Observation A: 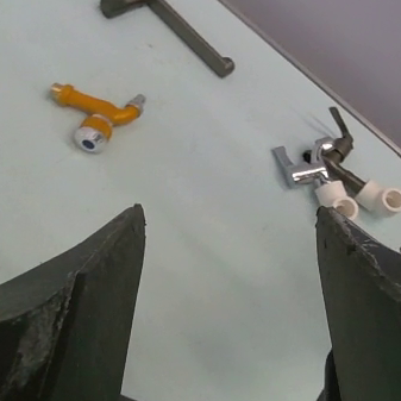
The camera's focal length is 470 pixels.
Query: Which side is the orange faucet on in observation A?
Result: left
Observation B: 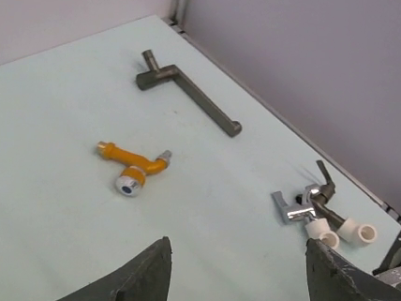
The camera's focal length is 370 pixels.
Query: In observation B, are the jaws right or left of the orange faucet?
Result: right
